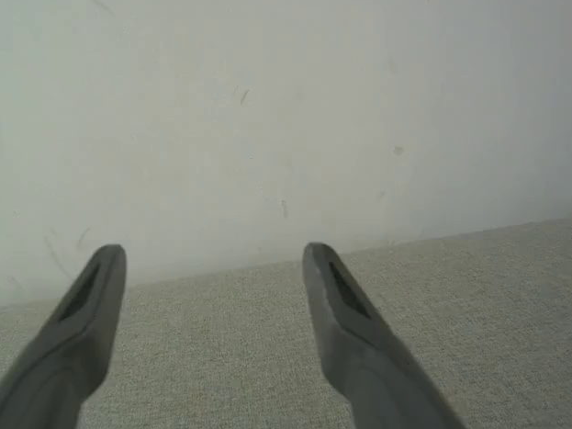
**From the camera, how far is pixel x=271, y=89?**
approximately 42.0 cm

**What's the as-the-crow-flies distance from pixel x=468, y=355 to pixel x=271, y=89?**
approximately 27.4 cm

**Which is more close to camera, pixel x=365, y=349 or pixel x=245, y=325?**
pixel x=365, y=349

